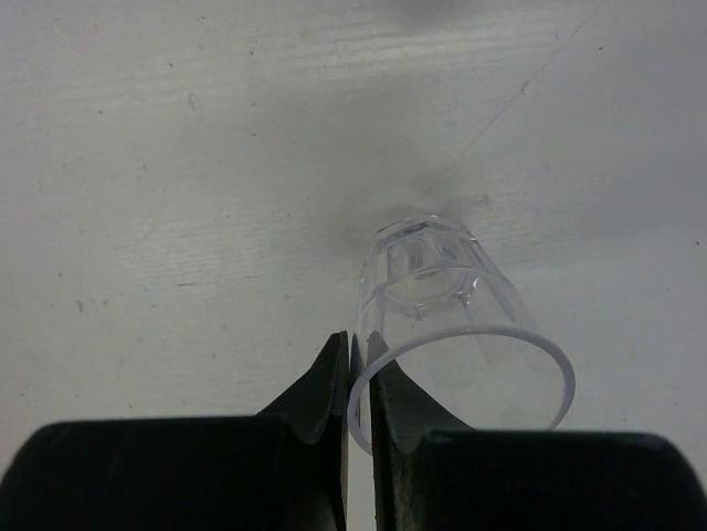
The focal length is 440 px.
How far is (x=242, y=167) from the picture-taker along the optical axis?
0.643 feet

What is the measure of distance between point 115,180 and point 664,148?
0.246 metres

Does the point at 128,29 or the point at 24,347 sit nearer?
the point at 128,29

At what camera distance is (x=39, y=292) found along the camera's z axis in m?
0.229

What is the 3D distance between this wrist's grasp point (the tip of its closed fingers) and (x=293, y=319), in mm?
86

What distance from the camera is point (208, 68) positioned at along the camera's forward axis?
0.589 feet

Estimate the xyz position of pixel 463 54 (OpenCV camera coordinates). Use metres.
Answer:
(0.041, -0.087, 0.173)

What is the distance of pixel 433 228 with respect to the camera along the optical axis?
197 mm

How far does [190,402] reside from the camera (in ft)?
0.834

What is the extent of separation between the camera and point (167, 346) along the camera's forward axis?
0.239m

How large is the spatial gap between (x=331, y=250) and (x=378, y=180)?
0.133 feet

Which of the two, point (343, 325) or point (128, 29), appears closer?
point (128, 29)

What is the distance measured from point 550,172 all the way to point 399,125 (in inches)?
2.75

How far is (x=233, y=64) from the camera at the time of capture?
17.9cm

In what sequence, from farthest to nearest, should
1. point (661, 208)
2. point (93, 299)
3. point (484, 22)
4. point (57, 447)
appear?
1. point (93, 299)
2. point (661, 208)
3. point (484, 22)
4. point (57, 447)

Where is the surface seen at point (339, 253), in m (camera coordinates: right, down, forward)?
(-0.011, -0.009, 0.211)

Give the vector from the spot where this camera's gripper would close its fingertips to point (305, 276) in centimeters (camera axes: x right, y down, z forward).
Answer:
(-2.7, -1.6, 6.8)

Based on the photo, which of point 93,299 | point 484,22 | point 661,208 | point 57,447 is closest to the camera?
point 57,447

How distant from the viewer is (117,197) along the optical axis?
20.5 centimetres

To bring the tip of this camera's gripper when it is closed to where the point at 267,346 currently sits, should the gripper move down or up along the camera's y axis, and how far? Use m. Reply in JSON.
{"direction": "down", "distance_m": 0.022}

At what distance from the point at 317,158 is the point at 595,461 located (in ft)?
0.584

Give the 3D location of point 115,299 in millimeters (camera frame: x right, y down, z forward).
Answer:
(-131, 14, 228)

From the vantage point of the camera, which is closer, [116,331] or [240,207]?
[240,207]

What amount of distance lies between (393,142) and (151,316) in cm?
15.6

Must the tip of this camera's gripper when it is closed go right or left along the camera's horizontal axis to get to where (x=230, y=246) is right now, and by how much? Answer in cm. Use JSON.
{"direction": "left", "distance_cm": 6.3}

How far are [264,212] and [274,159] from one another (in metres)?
0.025

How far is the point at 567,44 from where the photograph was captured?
17.0cm
